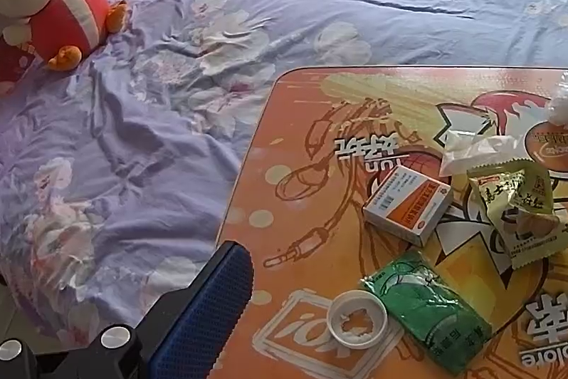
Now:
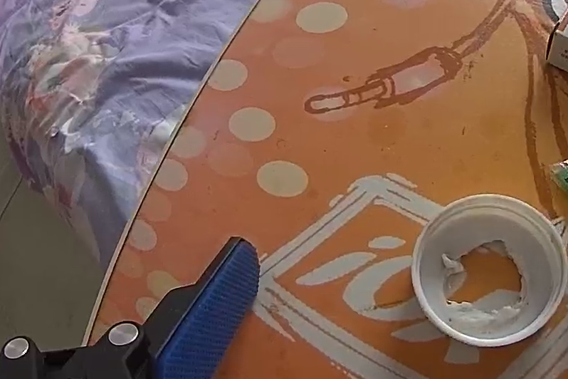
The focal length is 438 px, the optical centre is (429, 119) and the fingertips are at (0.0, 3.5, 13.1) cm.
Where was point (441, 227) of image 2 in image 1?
[338, 306]
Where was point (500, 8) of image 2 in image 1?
[345, 200]
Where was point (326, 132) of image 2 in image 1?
[274, 275]
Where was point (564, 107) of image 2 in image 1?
[376, 247]
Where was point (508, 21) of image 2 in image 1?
[349, 207]
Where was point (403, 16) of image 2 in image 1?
[299, 214]
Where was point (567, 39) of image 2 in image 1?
[371, 216]
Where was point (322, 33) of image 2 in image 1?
[262, 227]
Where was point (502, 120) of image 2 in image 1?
[348, 259]
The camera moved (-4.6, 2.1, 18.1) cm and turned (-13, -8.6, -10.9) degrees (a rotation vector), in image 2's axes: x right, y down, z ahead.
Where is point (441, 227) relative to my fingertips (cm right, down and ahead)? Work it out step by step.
Same point in image 1: (338, 306)
Lens distortion: too large to triangulate
Depth ≈ 11.8 cm
Right of the camera = (x − centre x) × depth ÷ focal length = (441 − 429) × 11.8 ÷ 438 = 0.3 cm
Down from the camera = (y − centre y) × depth ÷ focal length = (227 − 119) × 11.8 ÷ 438 = 2.9 cm
Offset = (right, down, depth) − fingertips = (0.3, 2.9, 11.8) − (0.0, 3.5, 13.1) = (0.3, -0.6, -1.3) cm
Between the fingers? yes
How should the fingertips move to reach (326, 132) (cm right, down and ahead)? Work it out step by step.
Same point in image 1: (274, 275)
Lens distortion: too large to triangulate
Depth ≈ 13.7 cm
Right of the camera = (x − centre x) × depth ÷ focal length = (326 − 429) × 13.7 ÷ 438 = -3.2 cm
Down from the camera = (y − centre y) × depth ÷ focal length = (132 − 119) × 13.7 ÷ 438 = 0.4 cm
Offset = (right, down, depth) − fingertips = (-3.2, 0.4, 13.7) − (0.0, 3.5, 13.1) = (-3.2, -3.1, 0.6) cm
Between the fingers? no
